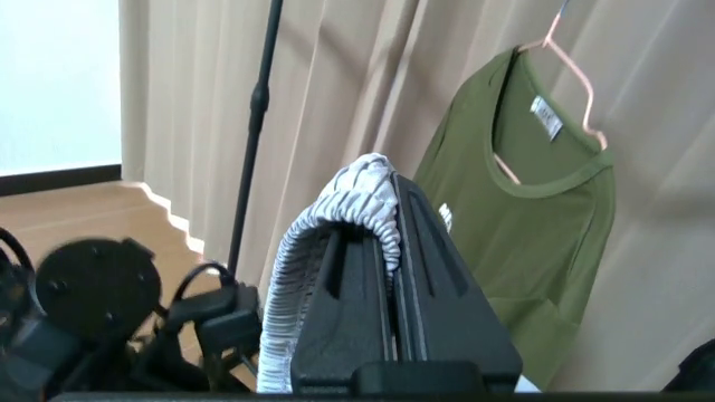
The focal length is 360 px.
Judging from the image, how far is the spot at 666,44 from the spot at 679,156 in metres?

My estimate is 0.142 m.

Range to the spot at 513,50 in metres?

It's about 0.496 m away.

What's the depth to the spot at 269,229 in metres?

1.011 m, roughly.

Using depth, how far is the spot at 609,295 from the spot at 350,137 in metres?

That's roughly 0.535 m.

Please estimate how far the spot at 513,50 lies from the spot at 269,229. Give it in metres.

They're about 0.746 m apart.

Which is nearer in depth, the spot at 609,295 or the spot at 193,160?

Closer: the spot at 609,295

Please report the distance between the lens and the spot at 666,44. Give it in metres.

About 0.437 m from the camera.

